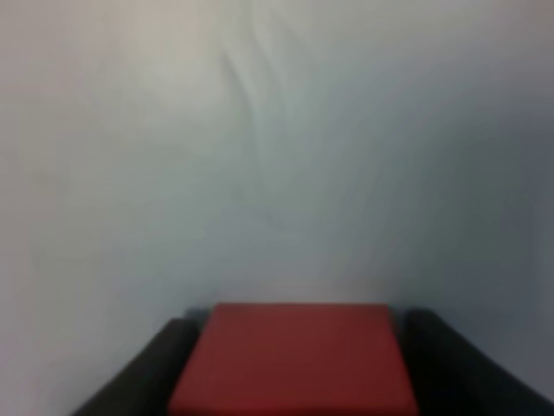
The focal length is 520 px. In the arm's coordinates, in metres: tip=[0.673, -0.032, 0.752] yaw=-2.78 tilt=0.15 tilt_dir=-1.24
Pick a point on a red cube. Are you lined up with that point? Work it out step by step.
Red cube: at (294, 351)
Going straight down, the gripper lands at: (295, 345)
Gap right in the image ~ -0.001 m
Gap up in the image ~ 0.006 m
Image right, in the arm's axes = (cos(yaw), sin(yaw)) = (cos(-2.78), sin(-2.78)) = (-0.935, -0.354)
Image up, in the arm's axes = (-sin(yaw), cos(yaw)) = (0.354, -0.935)
Move = gap right * image right + gap up * image up = -0.001 * (-0.935, -0.354) + 0.006 * (0.354, -0.935) = (0.003, -0.005) m
New position = tip + move = (0.673, -0.032) + (0.003, -0.005) = (0.676, -0.037) m
Distance to move = sqrt(0.003**2 + (-0.005)**2) = 0.006 m
Lined up (within 0.02 m)? 0.006 < 0.02, so yes
